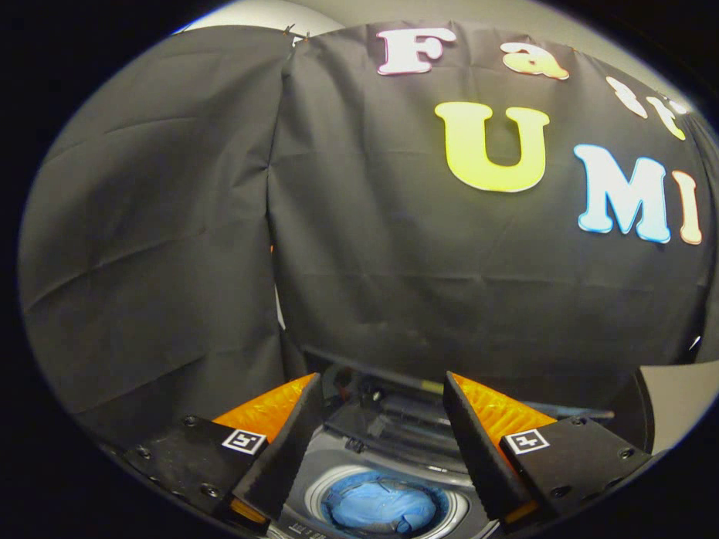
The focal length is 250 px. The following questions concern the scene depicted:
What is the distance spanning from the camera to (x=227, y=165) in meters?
0.568

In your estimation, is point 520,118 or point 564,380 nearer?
point 520,118

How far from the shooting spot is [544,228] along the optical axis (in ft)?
1.813

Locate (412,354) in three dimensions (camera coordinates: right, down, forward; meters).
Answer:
(0.167, 0.320, 0.771)

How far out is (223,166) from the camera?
560 mm

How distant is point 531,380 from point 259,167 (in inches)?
46.61

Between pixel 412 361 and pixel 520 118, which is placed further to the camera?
pixel 412 361

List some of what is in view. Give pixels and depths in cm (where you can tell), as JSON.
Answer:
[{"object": "clothes", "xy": [379, 506]}, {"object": "lid", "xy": [398, 422]}, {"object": "washing machine", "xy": [383, 463]}, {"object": "black cloth wall", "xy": [198, 225], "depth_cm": 54.2}]

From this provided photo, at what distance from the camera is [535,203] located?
54.8 cm

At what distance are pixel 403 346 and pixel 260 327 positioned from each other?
45.2 centimetres

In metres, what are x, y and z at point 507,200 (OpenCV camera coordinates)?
(0.393, -0.224, 0.581)

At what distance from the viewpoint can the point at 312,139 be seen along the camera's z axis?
63.4 centimetres

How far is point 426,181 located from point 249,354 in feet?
2.492

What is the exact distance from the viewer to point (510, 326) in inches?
25.65

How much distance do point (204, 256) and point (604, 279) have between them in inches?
44.13

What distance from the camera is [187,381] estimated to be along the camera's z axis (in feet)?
1.700

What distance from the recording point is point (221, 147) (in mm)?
535
